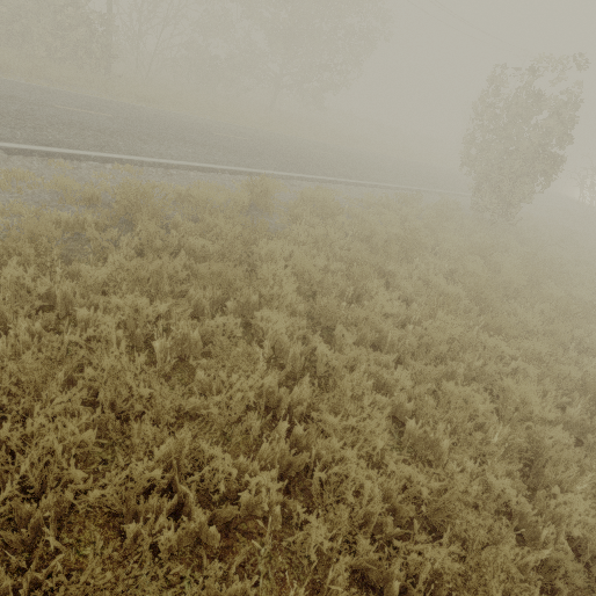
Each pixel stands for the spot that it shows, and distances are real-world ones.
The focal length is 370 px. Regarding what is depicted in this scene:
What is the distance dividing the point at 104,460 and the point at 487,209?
14.4 m

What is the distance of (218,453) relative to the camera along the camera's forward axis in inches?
115

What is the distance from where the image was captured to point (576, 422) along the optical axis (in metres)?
5.07

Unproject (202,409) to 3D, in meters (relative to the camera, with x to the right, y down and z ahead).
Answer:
(-0.84, 0.98, 3.31)

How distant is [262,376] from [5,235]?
3.99 metres

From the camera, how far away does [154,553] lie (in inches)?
103

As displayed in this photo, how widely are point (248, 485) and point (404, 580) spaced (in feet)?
4.34

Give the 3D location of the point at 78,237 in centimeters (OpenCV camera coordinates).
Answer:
(-321, -90, 541)

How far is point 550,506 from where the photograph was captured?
3.55 metres

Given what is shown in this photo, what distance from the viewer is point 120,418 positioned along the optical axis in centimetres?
337

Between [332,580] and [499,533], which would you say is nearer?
[332,580]

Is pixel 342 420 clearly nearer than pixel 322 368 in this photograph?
Yes

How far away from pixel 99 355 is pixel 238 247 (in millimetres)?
2791

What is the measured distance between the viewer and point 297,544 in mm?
2814

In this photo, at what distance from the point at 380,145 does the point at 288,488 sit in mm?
28954

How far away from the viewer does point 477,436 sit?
13.0 feet

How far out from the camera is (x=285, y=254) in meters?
6.26

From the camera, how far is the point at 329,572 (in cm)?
250

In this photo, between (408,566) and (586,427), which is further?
(586,427)

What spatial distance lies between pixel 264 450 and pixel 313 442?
1.58ft

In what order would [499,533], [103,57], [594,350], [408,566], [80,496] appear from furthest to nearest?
[103,57]
[594,350]
[499,533]
[408,566]
[80,496]

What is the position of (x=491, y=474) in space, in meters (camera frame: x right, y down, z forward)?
(1.92, 1.75, 3.77)

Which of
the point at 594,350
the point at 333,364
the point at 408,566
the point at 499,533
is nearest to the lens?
the point at 408,566
